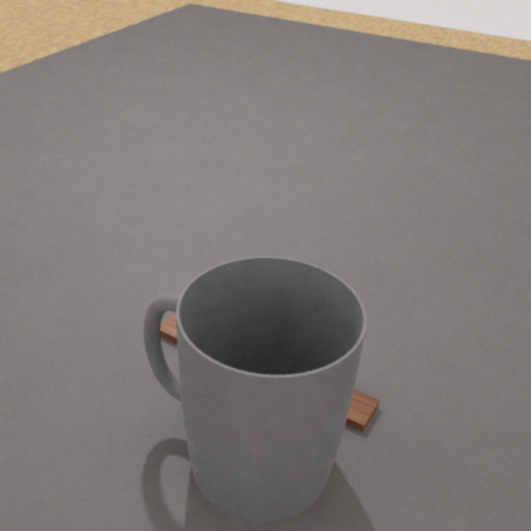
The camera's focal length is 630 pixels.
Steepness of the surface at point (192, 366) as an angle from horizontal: 90°
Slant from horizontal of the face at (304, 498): 83°
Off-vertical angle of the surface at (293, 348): 3°
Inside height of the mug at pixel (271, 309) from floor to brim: 0.114 metres
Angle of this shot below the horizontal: 35°
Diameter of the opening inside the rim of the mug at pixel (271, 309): 0.094 metres
